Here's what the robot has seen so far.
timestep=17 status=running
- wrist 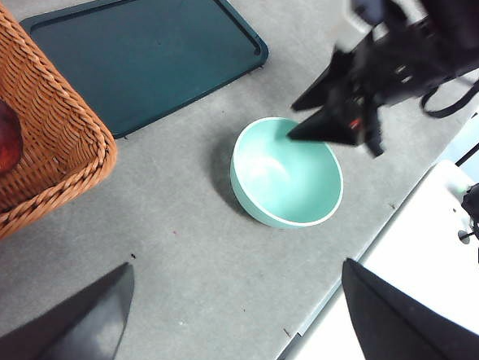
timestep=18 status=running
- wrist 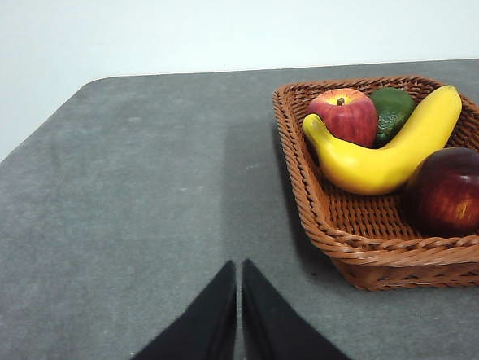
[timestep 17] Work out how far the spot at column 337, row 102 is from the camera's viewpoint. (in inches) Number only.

13.7

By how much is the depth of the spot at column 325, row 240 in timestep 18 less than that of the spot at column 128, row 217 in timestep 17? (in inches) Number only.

5.1

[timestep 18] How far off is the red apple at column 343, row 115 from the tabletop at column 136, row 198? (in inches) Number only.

8.3

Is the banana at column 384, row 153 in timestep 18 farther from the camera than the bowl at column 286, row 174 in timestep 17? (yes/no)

no

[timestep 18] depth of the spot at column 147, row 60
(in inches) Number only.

26.9

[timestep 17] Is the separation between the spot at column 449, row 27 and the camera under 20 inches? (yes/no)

yes

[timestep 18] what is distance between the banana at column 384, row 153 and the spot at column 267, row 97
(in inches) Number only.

11.9

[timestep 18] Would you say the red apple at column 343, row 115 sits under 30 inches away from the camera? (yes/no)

yes

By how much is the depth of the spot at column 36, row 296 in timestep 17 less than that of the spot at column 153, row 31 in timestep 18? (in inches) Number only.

14.5

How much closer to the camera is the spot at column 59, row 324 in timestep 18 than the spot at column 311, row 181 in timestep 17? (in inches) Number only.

6.5

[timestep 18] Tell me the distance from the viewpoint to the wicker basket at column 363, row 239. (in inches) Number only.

8.2

